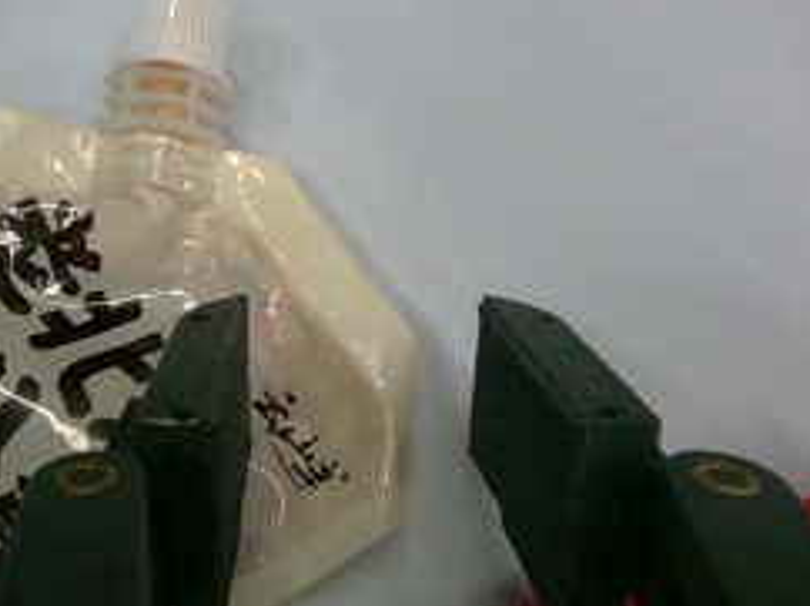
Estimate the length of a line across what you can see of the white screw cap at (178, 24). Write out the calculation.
Real span ≈ 1.6 cm
Endpoints: (136, 16), (228, 35)
Apparent span = sqrt((228 - 136)^2 + (35 - 16)^2) = 94 px
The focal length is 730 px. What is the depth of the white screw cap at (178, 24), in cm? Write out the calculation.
Distance from the camera = focal length * real span / apparent span = 730 * 1.6 / 94 = 12.4 cm
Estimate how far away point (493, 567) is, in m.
0.107
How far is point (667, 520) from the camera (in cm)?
6.3
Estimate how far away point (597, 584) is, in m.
0.071
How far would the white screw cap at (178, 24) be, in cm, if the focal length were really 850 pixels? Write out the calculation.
Distance from the camera = focal length * real span / apparent span = 850 * 1.6 / 94 = 14.5 cm
